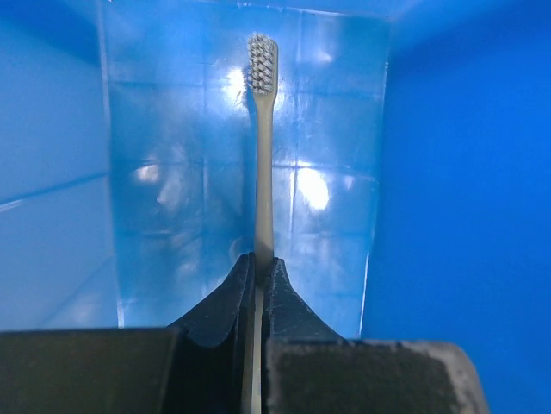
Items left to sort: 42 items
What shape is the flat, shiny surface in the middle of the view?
Roughly rectangular

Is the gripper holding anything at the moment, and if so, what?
Yes, it is holding a pale toothbrush between its black fingers.

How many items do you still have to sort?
There are 42 items left to sort.

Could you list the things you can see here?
A toothbrush, a blue bin and gripper fingers

camera to the blue bin at [465, 172] distance pls
10.4 centimetres, roughly.

For my depth test, please say which of the spot at pixel [317, 240] and the spot at pixel [66, 240] is the farther object.
the spot at pixel [317, 240]

